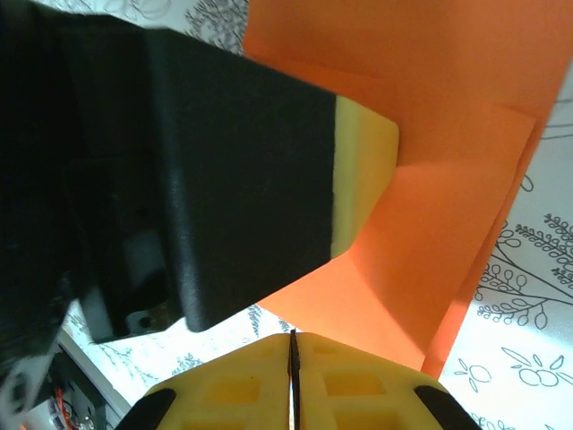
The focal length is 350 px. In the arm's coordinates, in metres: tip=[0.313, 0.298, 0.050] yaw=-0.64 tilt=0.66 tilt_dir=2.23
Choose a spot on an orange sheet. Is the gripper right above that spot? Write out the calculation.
Orange sheet: at (466, 73)
Going straight down, the gripper lands at: (358, 290)
Error right in the image ≈ 0.028 m
Error up in the image ≈ 0.070 m
Image right, in the arm's axes = (cos(yaw), sin(yaw)) = (cos(-0.64), sin(-0.64)) = (0.802, -0.597)
Image up, in the arm's axes = (-sin(yaw), cos(yaw)) = (0.597, 0.802)
Move = error right * image right + error up * image up = 0.028 * (0.802, -0.597) + 0.070 * (0.597, 0.802) = (0.064, 0.039) m
Target = tip + move = (0.313, 0.298) + (0.064, 0.039) = (0.377, 0.337) m
Distance to move = sqrt(0.064^2 + 0.039^2) = 0.075 m
Lined up (within 0.02 m)? 0.075 >= 0.02, so no
